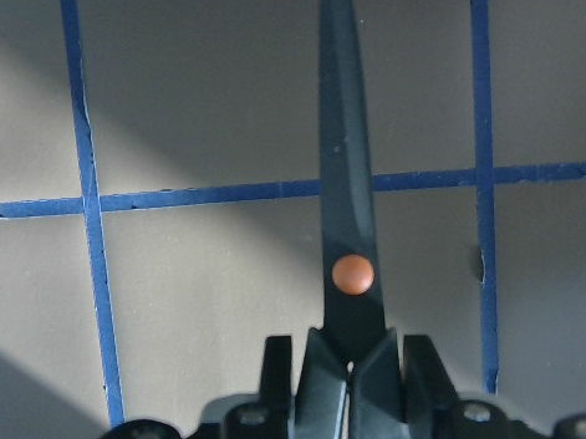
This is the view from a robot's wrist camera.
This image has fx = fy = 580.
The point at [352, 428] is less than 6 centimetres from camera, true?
no
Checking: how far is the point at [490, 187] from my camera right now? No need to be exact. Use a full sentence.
The depth of the point at [490, 187] is 34 centimetres.
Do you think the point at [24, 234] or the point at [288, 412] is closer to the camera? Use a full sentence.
Depth-wise, of the point at [24, 234] and the point at [288, 412], the nearer is the point at [288, 412].
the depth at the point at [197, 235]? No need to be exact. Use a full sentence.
In camera coordinates, the point at [197, 235] has a depth of 35 centimetres.
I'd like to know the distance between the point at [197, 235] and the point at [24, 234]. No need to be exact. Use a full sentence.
The 3D distance between the point at [197, 235] and the point at [24, 234] comes to 11 centimetres.
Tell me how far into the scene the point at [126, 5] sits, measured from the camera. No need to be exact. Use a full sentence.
The distance between the lens and the point at [126, 5] is 34 centimetres.
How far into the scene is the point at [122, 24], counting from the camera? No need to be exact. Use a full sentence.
Seen from the camera, the point at [122, 24] lies at a depth of 34 centimetres.
